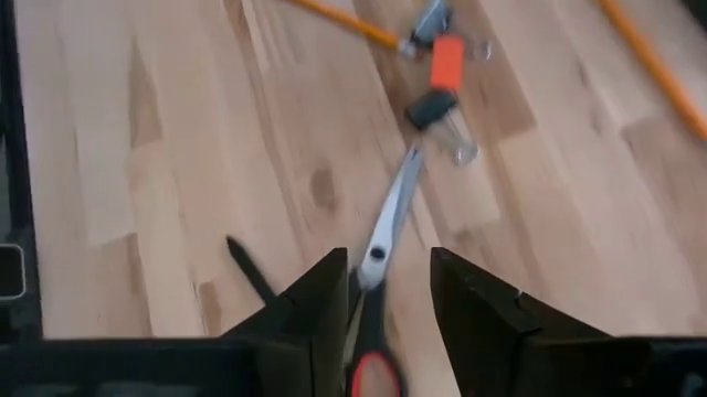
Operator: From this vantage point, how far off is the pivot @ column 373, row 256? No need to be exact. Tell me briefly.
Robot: 24 cm or so.
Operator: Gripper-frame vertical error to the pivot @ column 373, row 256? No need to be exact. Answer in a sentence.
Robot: Move the gripper 6 cm down.
